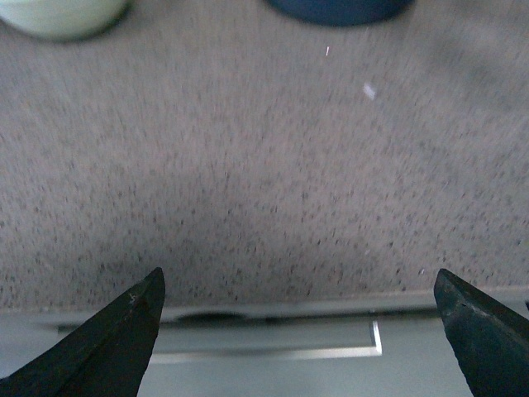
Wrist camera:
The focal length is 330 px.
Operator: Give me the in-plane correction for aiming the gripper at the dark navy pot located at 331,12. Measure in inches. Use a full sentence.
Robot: The end effector points straight at the dark navy pot located at 331,12 after shifting 1.8 inches right and 2.8 inches up.
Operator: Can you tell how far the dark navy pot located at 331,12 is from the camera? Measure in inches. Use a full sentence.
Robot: Along the camera's viewing axis, the dark navy pot located at 331,12 is 10.5 inches out.
